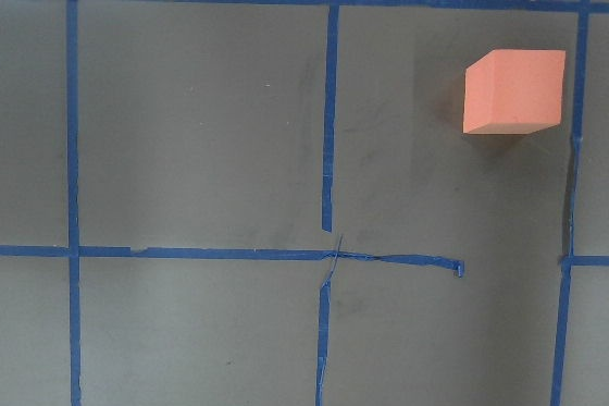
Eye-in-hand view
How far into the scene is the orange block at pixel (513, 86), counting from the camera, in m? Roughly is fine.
0.42 m

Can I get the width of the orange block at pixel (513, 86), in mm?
80 mm

